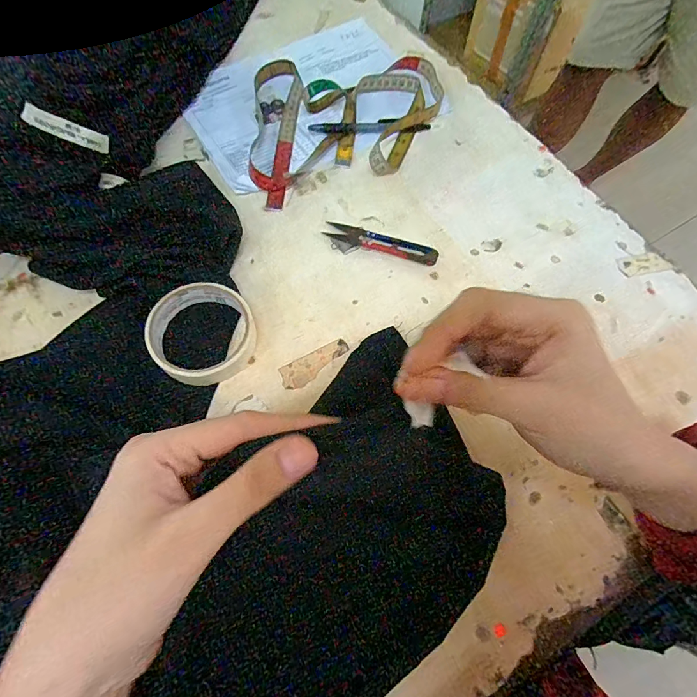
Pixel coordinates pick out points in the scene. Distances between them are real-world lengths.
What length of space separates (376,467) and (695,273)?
2061 mm

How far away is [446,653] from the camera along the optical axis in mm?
280

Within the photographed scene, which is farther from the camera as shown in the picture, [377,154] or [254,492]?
[377,154]

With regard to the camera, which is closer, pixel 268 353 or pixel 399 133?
pixel 268 353

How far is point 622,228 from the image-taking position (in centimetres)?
42.9

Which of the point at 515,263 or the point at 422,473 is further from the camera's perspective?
the point at 515,263

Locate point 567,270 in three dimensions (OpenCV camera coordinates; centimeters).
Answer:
(22.3, -7.9, 40.8)

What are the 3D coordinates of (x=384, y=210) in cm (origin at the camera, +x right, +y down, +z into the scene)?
(3.9, -14.8, 43.2)

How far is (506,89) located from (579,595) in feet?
5.169

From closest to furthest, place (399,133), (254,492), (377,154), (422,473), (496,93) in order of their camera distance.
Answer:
(254,492) < (422,473) < (377,154) < (399,133) < (496,93)

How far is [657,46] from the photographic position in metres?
1.029

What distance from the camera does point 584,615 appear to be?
288 millimetres

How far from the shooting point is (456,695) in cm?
26.7

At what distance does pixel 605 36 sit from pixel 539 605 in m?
1.399

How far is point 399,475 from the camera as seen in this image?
0.295m

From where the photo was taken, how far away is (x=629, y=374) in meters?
0.368

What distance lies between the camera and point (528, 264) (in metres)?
0.409

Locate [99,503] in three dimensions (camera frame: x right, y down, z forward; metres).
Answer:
(-0.095, 0.059, 0.153)

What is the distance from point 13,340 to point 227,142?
0.297 meters

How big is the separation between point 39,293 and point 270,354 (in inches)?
8.89

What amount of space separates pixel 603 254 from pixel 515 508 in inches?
11.01

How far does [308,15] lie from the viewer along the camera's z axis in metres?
0.563

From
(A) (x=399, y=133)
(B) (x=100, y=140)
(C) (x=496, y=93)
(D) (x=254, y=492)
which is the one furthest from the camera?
(C) (x=496, y=93)
